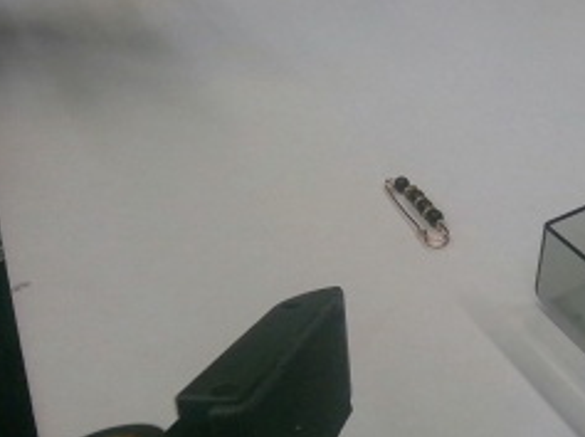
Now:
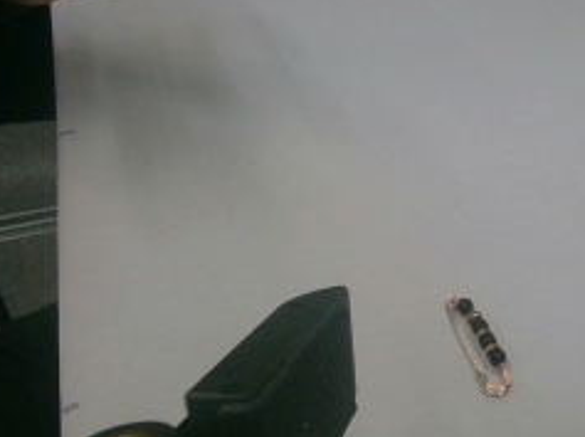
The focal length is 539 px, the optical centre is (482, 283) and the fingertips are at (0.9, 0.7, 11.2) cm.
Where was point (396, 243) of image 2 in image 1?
[333, 146]
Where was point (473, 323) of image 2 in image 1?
[410, 194]
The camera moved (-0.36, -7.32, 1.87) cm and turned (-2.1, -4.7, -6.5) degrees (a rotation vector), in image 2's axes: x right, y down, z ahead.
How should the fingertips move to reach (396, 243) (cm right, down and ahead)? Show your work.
In image 1: (333, 146)
Lens distortion: small
Without the rotation = (333, 146) rotated by (2.1, 4.7, 6.5) degrees = (396, 114)
Shift in y = 114 - 243 = -129 px
Pixels from centre = 114 - 283 = -169 px
Depth = (focal length * move down - pixels from centre * move ahead) / shift = (539 * (-7.32) - (-169) * 1.87) / (-129) = (-3945.48 - (-316.03)) / (-129) = -3629.45 / (-129) = 28.1 cm
Right of the camera = (x - centre x) * depth / focal length = (396 - 482) * 28.1 / 539 = -4.5 cm
Down from the camera = (y - centre y) * depth / focal length = (243 - 283) * 28.1 / 539 = -2.1 cm
From the fingertips = (right, down, depth) - fingertips = (-4.5, -2.1, 28.1) - (0.9, 0.7, 11.2) = (-5.4, -2.8, 16.9) cm
If I closed now, would that point be between the fingertips? no
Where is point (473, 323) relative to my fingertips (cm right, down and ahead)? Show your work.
In image 1: (410, 194)
Lens distortion: small
Without the rotation = (410, 194) rotated by (2.1, 4.7, 6.5) degrees = (466, 169)
Shift in y = 169 - 323 = -154 px
Pixels from centre = 169 - 283 = -114 px
Depth = (focal length * move down - pixels from centre * move ahead) / shift = (539 * (-7.32) - (-114) * 1.87) / (-154) = (-3945.48 - (-213.18)) / (-154) = -3732.3 / (-154) = 24.2 cm
Right of the camera = (x - centre x) * depth / focal length = (473 - 482) * 24.2 / 539 = -0.4 cm
Down from the camera = (y - centre y) * depth / focal length = (323 - 283) * 24.2 / 539 = 1.8 cm
From the fingertips = (right, down, depth) - fingertips = (-0.4, 1.8, 24.2) - (0.9, 0.7, 11.2) = (-1.3, 1.1, 13.0) cm
If I closed now, would that point be between the fingertips? no
